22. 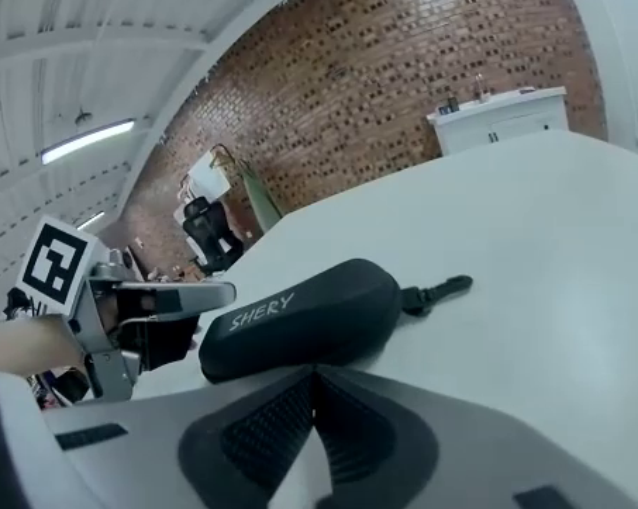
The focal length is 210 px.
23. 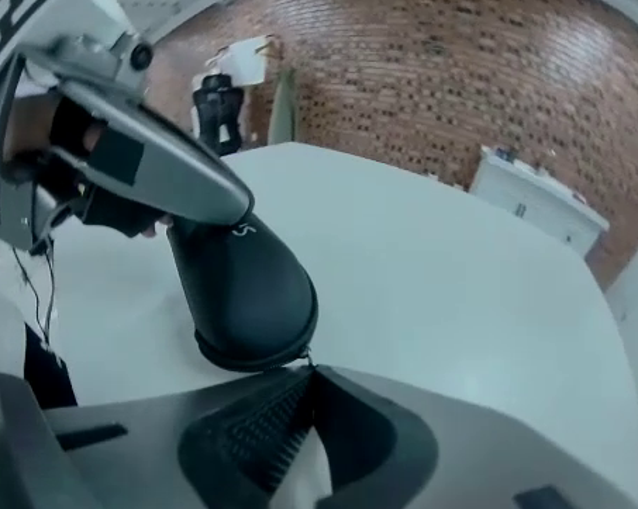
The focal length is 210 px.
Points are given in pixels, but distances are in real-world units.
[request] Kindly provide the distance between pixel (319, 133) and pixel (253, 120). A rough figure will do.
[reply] About 1.0 m.
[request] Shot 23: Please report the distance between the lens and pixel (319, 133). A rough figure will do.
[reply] About 2.1 m.
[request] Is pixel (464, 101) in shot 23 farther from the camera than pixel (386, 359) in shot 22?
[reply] Yes.
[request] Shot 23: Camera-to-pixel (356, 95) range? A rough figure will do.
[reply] About 1.7 m.
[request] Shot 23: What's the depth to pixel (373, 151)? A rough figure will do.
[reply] About 1.9 m.
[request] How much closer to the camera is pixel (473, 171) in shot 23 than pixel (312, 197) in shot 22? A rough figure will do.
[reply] 0.9 m.
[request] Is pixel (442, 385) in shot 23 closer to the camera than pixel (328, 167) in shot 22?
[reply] Yes.
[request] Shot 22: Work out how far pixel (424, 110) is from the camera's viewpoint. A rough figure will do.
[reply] About 1.5 m.
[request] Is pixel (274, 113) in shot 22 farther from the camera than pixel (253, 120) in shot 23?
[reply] No.
